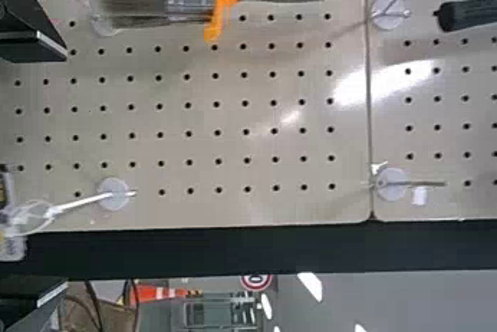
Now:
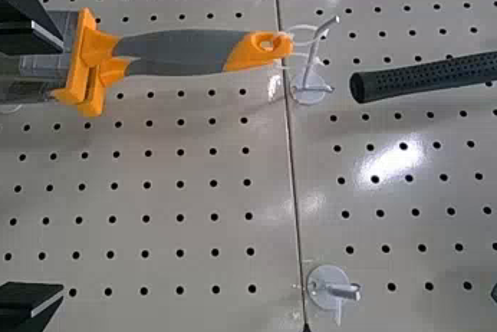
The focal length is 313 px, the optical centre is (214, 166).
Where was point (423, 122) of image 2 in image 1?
[486, 47]
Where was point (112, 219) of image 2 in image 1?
[217, 132]
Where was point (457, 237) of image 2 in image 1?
[496, 147]
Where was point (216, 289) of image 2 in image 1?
[304, 187]
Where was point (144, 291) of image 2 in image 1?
[247, 189]
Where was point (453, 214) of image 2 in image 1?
[496, 128]
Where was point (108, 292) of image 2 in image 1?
[218, 190]
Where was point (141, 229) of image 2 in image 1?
[242, 140]
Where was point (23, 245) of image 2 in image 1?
[143, 155]
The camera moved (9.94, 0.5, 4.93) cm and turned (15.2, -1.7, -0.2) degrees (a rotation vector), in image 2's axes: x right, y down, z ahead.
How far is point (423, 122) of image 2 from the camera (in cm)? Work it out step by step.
In image 1: (486, 47)
Lens distortion: small
Corrected for the turn = (486, 47) rotated by (-15.2, 1.7, 0.2) degrees = (485, 134)
Shift in x = 485 − 423 = 62 px
Pixels from centre = 485 − 214 = 271 px
Depth = (focal length × move right − pixels from centre × move ahead) ÷ shift = (313 × 9.94 − 271 × 4.93) ÷ 62 = (3111.22 − 1336.03) ÷ 62 = 1775.19 ÷ 62 = 28.6 cm
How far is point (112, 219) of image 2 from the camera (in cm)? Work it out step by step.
In image 1: (217, 132)
Lens distortion: small
Corrected for the turn = (217, 132) rotated by (-15.2, 1.7, 0.2) degrees = (226, 216)
Shift in x = 226 − 112 = 114 px
Pixels from centre = 226 − 214 = 12 px
Depth = (focal length × move right − pixels from centre × move ahead) ÷ shift = (313 × 9.94 − 12 × 4.93) ÷ 114 = (3111.22 − 59.16) ÷ 114 = 3052.06 ÷ 114 = 26.8 cm
